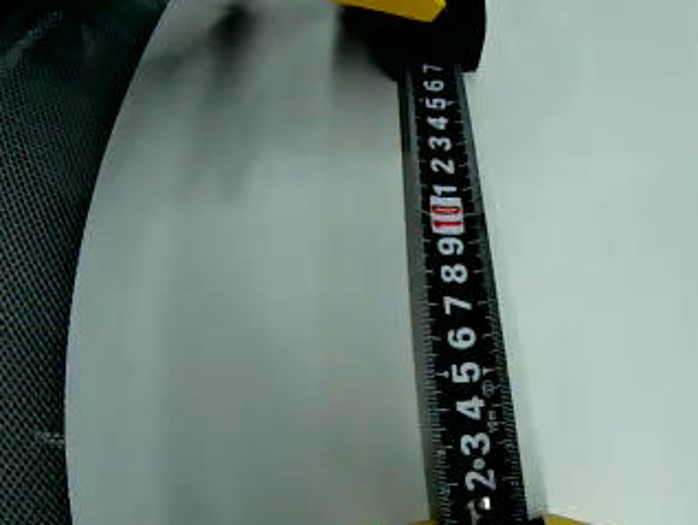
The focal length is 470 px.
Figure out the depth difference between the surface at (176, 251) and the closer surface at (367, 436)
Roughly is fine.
Roughly 0.05 m

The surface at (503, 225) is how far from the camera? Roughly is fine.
Roughly 0.15 m

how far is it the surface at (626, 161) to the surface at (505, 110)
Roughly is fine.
Roughly 0.05 m

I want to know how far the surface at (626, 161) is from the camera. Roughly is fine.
Roughly 0.14 m

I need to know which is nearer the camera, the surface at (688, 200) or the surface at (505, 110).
The surface at (688, 200)

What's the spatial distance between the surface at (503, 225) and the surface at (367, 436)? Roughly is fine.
Roughly 0.08 m

